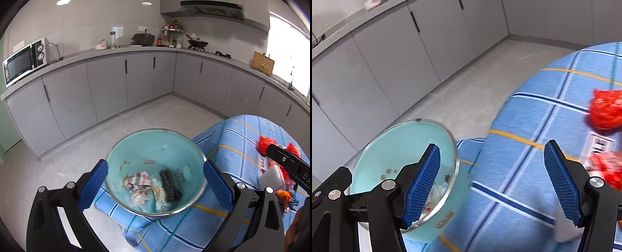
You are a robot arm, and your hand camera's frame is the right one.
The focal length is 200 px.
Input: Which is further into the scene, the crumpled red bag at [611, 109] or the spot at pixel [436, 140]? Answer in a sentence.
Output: It's the spot at pixel [436, 140].
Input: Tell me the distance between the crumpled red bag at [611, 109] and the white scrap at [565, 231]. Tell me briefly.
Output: About 5.8 in, straight-line.
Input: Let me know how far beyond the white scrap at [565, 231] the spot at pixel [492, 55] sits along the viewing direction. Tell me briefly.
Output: Close to 60.2 in.
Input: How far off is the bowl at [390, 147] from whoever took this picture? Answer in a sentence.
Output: It's 15.5 in away.
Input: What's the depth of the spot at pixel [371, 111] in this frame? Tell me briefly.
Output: Roughly 46.1 in.
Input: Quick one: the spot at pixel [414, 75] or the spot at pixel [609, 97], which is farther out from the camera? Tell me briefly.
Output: The spot at pixel [414, 75], I'd say.
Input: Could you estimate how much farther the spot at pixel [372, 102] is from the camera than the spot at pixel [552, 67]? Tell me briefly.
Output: About 32.6 in further away.
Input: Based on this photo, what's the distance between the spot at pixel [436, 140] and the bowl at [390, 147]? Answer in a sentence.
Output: It's about 4.0 in.
